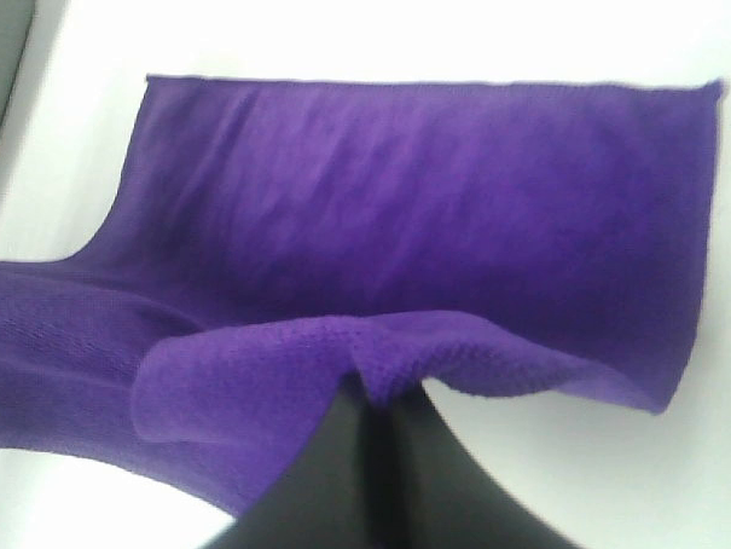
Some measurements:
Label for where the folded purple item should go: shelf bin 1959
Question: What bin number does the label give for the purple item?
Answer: Bin 1959

Question: If you stretched a string from the point at (63,79) straight to the towel located at (434,208), how long would it be? Answer in a sentence.
Answer: As the crow flies, the point at (63,79) to the towel located at (434,208) is 0.271 metres.

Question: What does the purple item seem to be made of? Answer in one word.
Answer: Fabric

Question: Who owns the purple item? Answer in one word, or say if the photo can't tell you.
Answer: Unknown

Question: Please compute the straight-line distance between the point at (621,460) and the point at (378,208). Answer in a sentence.
Answer: The real-world distance between the point at (621,460) and the point at (378,208) is approximately 0.141 metres.

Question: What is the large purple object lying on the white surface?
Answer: A piece of cloth

